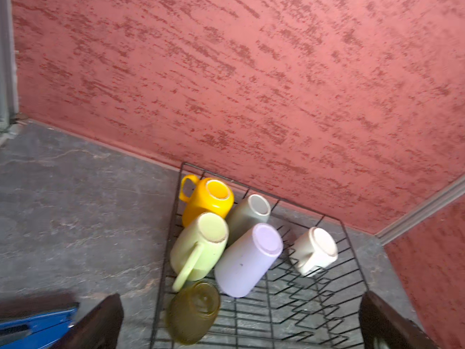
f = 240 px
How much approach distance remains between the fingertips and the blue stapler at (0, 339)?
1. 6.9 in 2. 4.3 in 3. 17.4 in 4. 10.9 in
2
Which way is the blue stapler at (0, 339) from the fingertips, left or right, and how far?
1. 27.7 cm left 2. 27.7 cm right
1
